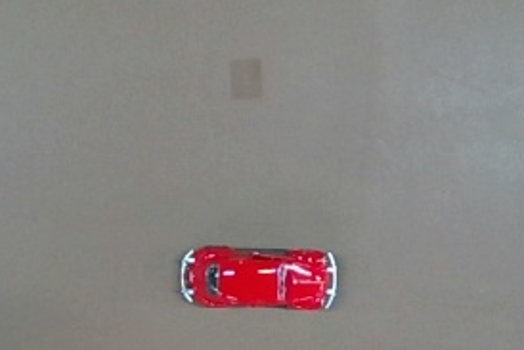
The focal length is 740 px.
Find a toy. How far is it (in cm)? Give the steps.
Location: (257, 278)
Edges: (180, 275), (336, 281)
Span in pixels = sqrt((336 - 180)^2 + (281 - 275)^2) = 156 px
Real span: about 11.9 cm
Distance = focal length * real span / span in pixels = 740 * 11.9 / 156 = 56.4 cm
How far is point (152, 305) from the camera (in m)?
0.577
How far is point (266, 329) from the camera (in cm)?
58.2
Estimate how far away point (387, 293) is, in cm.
58.3
